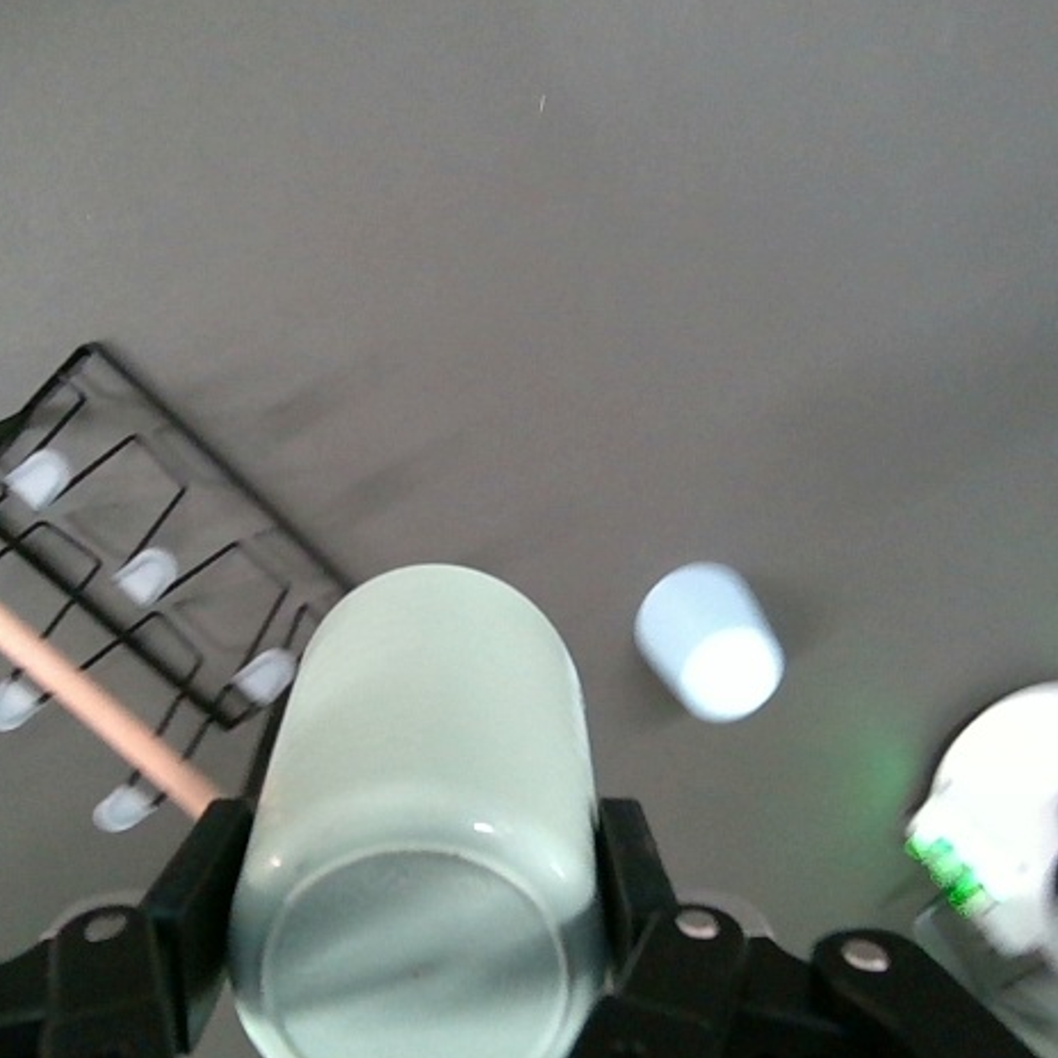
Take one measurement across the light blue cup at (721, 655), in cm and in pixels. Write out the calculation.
Physical size ≈ 10.3 cm
Edge pixels: (662, 577), (758, 705)
Apparent size = √((758 − 662)² + (705 − 577)²) = 160 px
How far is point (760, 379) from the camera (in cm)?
54.1
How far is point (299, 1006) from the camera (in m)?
0.13
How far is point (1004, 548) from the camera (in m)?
0.59
